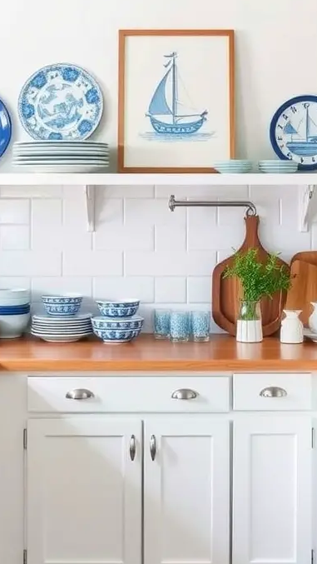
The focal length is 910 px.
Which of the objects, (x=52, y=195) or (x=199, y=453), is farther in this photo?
(x=52, y=195)

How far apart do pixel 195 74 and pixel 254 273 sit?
822mm

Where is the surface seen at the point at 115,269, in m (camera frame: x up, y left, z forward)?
(0.05, 0.17, 3.62)

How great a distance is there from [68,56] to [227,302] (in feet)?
3.78

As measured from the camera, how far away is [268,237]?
361 centimetres

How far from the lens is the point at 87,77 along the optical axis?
354 centimetres

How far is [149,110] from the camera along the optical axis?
11.6 feet

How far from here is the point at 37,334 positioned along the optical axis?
11.3 ft

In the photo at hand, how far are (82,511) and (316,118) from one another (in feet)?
5.64

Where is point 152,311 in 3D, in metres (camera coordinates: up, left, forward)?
(-0.12, 0.02, 3.61)

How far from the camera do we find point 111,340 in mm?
3378

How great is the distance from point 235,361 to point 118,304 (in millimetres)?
574

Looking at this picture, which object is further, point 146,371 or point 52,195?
point 52,195

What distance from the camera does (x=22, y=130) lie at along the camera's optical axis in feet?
11.7

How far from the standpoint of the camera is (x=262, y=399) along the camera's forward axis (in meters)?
3.02

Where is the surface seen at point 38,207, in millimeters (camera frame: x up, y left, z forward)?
(297, 475, 3608)

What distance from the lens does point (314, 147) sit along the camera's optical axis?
3.55 meters

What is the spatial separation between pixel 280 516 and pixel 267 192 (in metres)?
1.27

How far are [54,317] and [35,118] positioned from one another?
79 cm

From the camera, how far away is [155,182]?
10.9 feet
